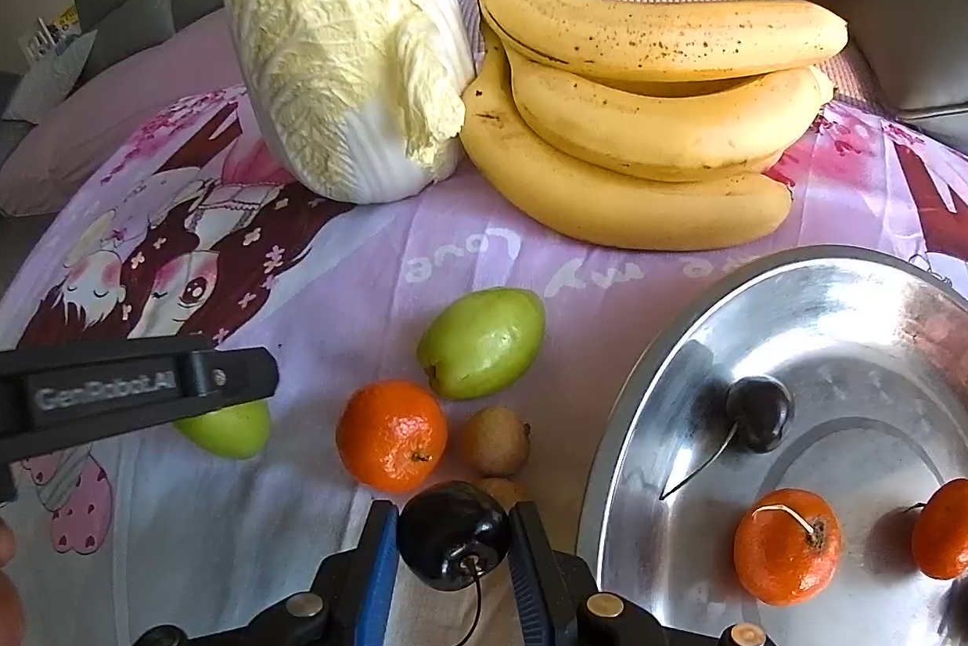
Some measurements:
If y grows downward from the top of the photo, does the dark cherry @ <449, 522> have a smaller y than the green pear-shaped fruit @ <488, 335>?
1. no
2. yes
1

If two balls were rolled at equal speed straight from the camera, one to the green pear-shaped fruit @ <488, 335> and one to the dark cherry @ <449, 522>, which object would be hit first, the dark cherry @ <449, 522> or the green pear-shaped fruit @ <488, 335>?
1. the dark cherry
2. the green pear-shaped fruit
1

